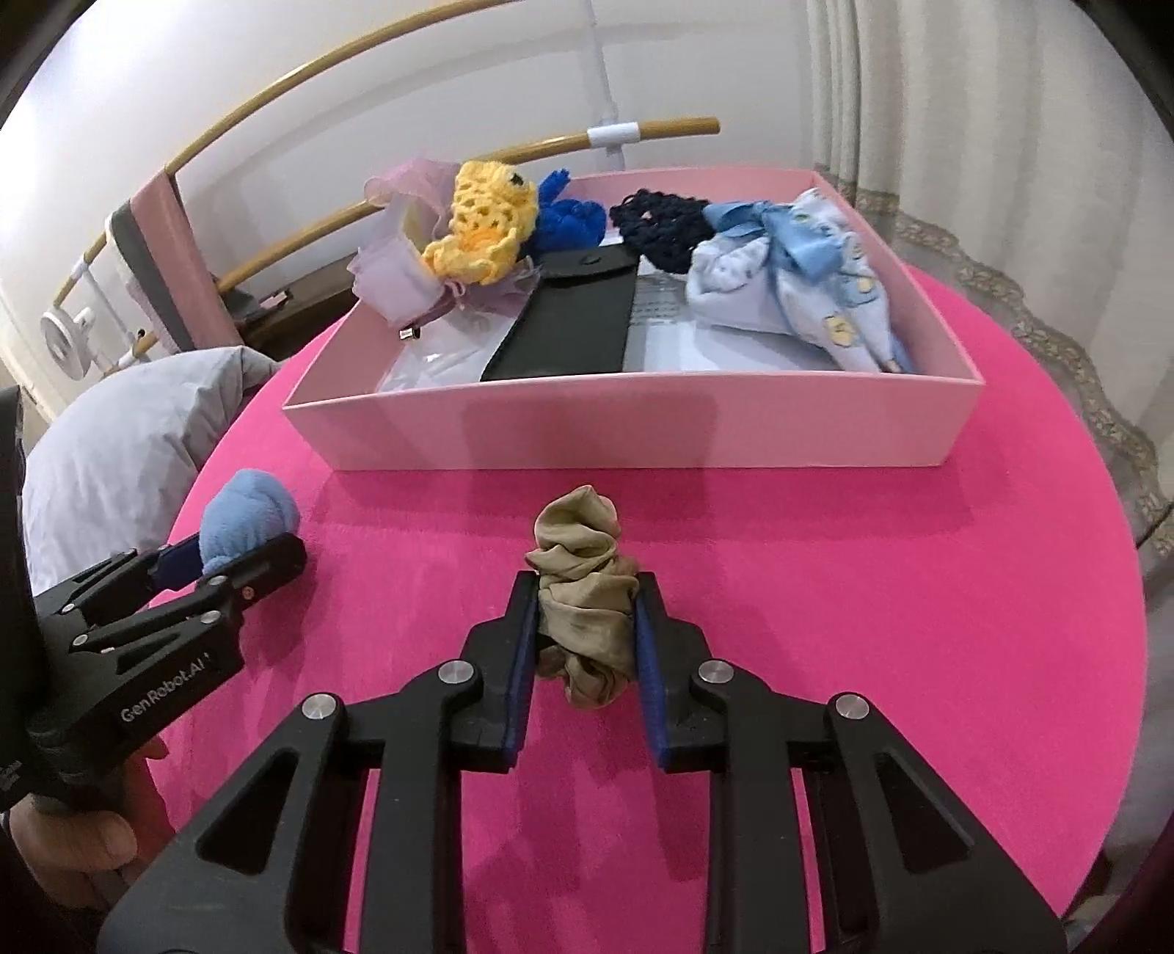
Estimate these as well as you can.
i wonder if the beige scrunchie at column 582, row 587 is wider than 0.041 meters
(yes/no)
No.

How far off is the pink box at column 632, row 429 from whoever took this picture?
Approx. 15.5 centimeters.

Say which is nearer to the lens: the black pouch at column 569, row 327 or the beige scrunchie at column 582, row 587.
The beige scrunchie.

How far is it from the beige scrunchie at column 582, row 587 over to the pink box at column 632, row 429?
Approx. 6.8 centimeters.

